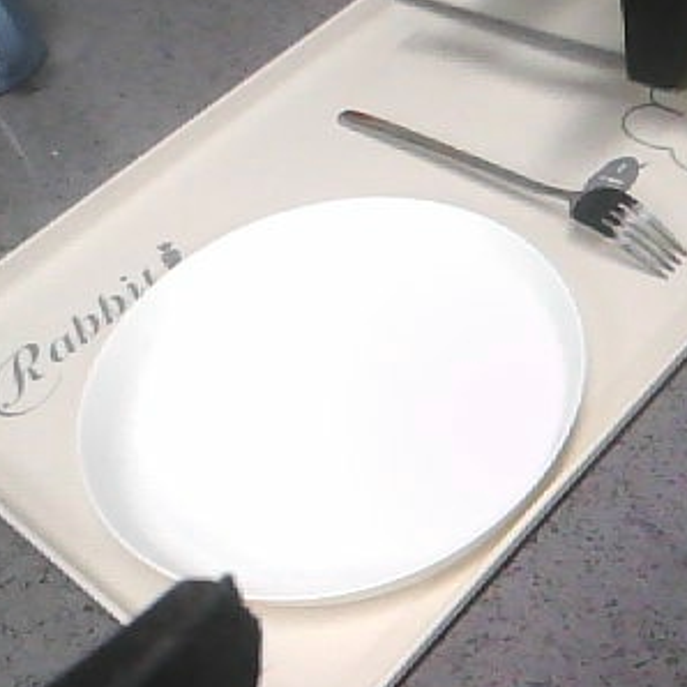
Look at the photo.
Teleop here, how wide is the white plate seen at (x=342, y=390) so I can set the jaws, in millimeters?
181

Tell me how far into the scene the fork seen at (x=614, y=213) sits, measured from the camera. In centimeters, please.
44.4

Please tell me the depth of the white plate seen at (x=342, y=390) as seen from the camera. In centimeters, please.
41.9

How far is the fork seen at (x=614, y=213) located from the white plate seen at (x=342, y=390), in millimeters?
128

